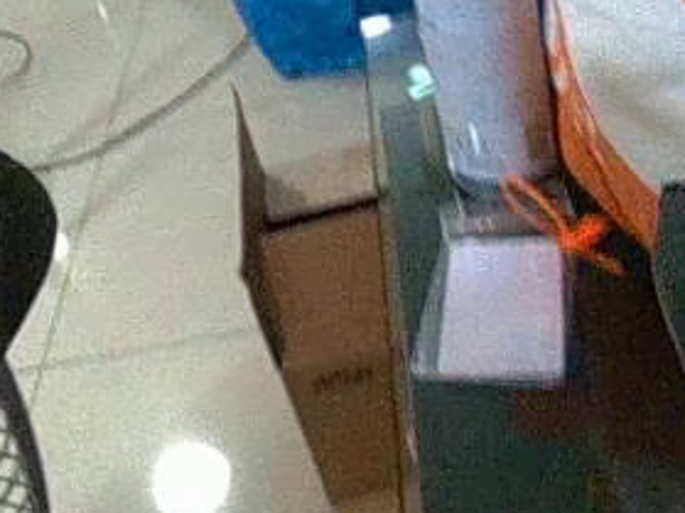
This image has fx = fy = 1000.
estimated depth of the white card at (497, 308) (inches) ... 18.6
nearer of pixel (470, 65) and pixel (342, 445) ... pixel (470, 65)
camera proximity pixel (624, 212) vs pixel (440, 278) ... pixel (624, 212)
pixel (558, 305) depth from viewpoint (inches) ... 18.3
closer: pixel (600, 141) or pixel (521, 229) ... pixel (600, 141)
